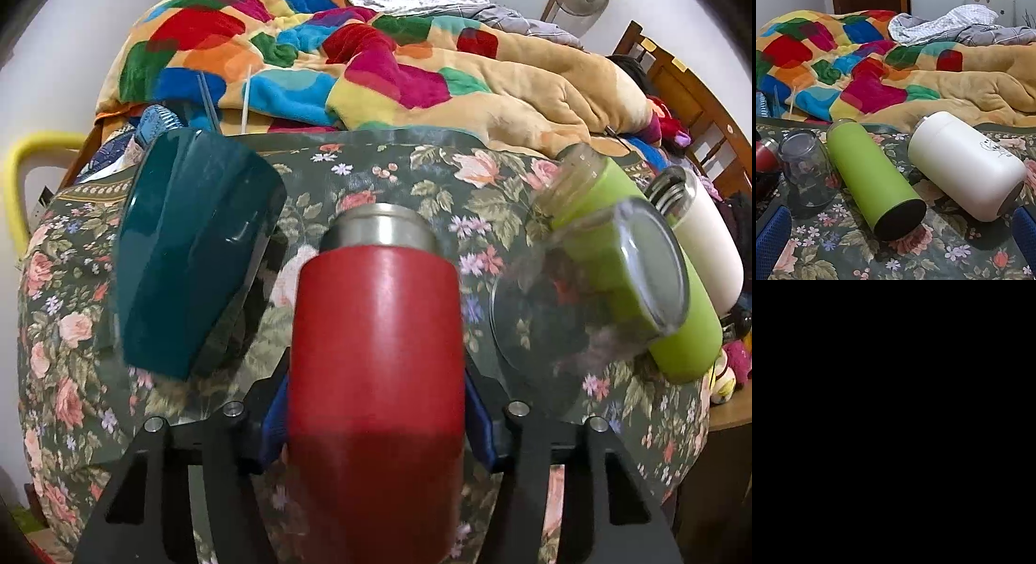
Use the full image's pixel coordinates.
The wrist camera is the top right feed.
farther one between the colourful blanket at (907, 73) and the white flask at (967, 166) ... colourful blanket
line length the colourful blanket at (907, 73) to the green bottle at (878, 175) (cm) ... 51.5
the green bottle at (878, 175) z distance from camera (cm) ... 28.8
